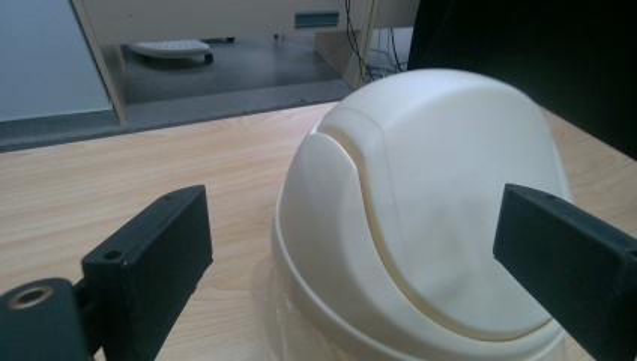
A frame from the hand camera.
Say the depth of point (56,29). A rough figure will do.
108 cm from the camera.

distance from camera to point (577,199)? A rough figure will do.
Close to 38 cm.

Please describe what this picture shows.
A rounded, cream-white plastic object with a curved seam stands on a light wooden table between two dark gripper fingers, with a grey floor and some cables visible in the background.

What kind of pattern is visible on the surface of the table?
A light wood grain

What's the camera's distance to point (371,17)? A rough figure will do.
Looks like 154 cm.

camera distance: point (200,303) less than the white domed container @ (428,218)?
no

